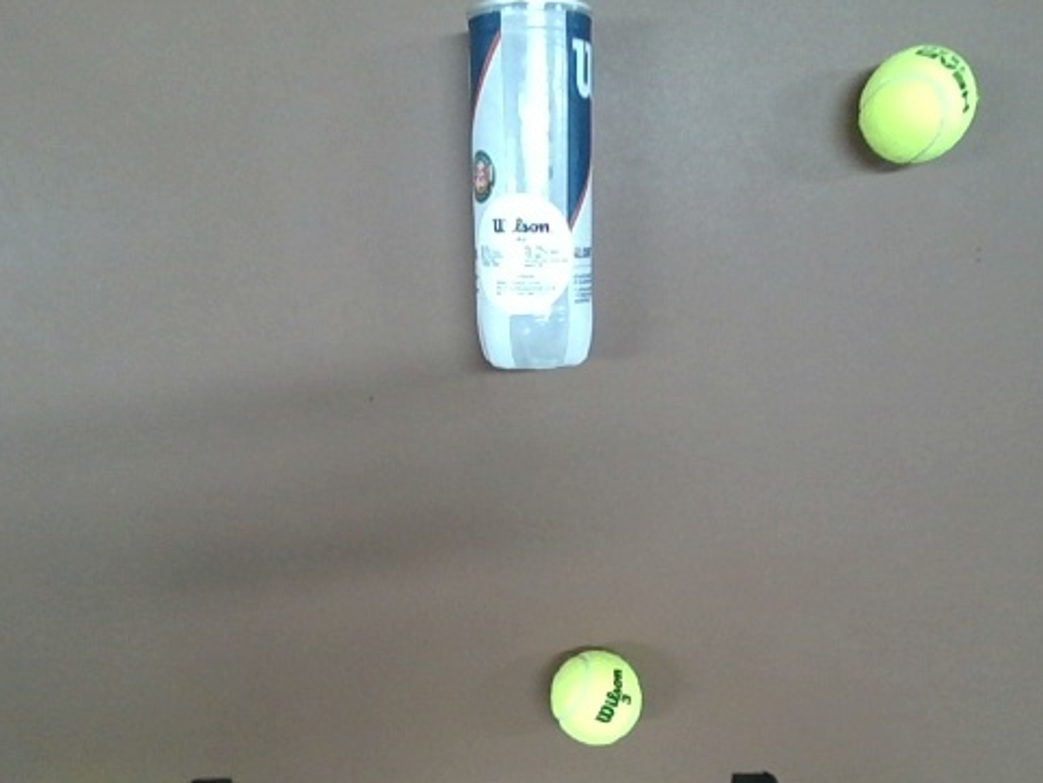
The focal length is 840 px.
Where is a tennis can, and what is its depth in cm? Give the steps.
Position in the image: (532, 183)
Opposite edges: (471, 183), (590, 183)
Size in the image = 590 - 471 = 119 px
True size ~ 7.2 cm
Distance from the camera = focal length * true size / size in the image = 840 * 7.2 / 119 = 50.8 cm
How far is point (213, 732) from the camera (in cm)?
67.5
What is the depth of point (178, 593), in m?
0.640
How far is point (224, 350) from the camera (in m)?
0.588
